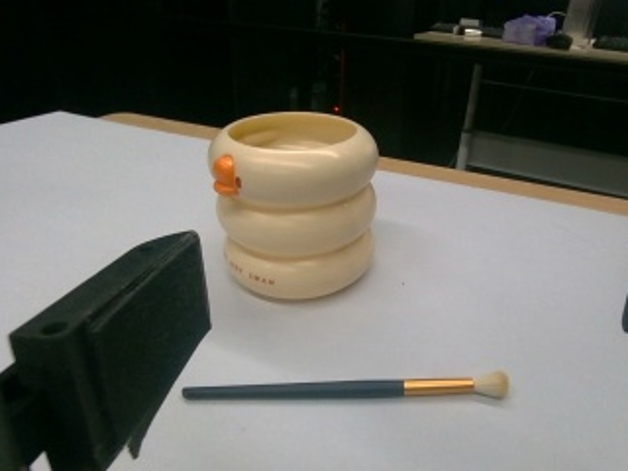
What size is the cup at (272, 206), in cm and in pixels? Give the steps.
Physical size ~ 9.6 cm
Edge pixels: (216, 206), (375, 206)
Size in pixels = 375 - 216 = 159 px
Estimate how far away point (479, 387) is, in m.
0.21
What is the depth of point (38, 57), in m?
1.20
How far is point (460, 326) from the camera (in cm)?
25.9
